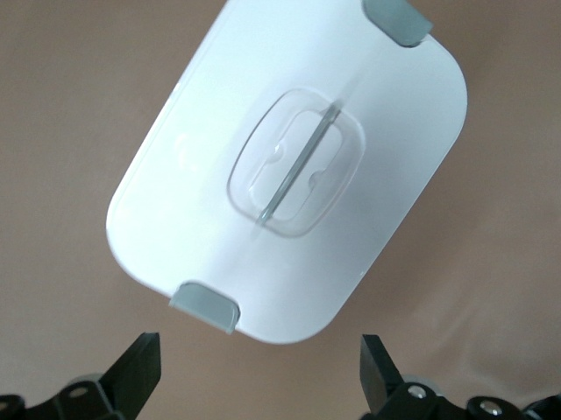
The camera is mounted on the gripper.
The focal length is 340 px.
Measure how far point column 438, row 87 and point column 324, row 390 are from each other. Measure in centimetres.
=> 46.8
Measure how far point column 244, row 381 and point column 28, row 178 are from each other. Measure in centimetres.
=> 40.6
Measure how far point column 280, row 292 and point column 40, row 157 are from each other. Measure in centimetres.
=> 33.2
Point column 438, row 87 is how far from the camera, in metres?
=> 0.314
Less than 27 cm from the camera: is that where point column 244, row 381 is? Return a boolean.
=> false
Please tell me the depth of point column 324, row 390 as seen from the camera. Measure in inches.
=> 21.3
